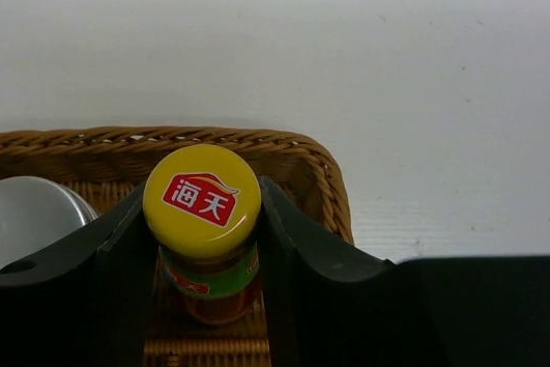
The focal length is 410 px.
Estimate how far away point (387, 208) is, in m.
0.308
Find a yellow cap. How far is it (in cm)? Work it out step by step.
Pixel: (202, 194)
Opposite edges: (150, 175), (253, 226)
Apparent size = √((253 − 150)² + (226 − 175)²) = 115 px
True size ≈ 3.2 cm
Distance = focal length × true size / apparent size = 410 × 3.2 / 115 = 11.4 cm
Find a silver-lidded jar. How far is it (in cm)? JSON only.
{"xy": [18, 215], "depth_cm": 15.2}
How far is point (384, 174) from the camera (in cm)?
31.9
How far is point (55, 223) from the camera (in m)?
0.150
